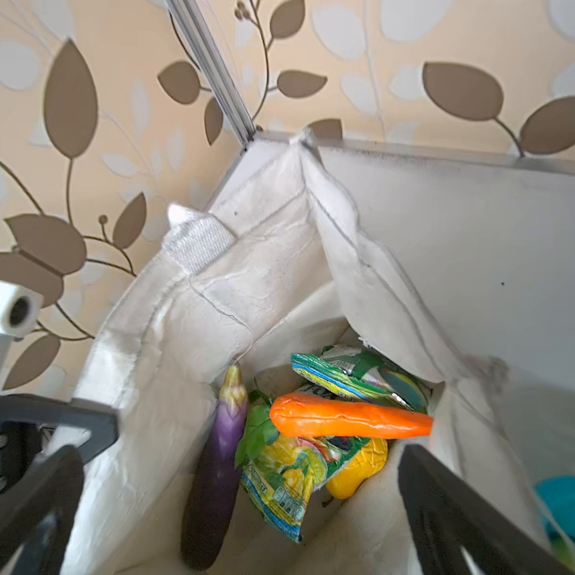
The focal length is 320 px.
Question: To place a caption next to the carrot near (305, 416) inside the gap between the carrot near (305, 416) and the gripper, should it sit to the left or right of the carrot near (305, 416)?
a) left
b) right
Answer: a) left

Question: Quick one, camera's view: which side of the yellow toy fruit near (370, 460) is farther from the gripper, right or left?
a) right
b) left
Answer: a) right

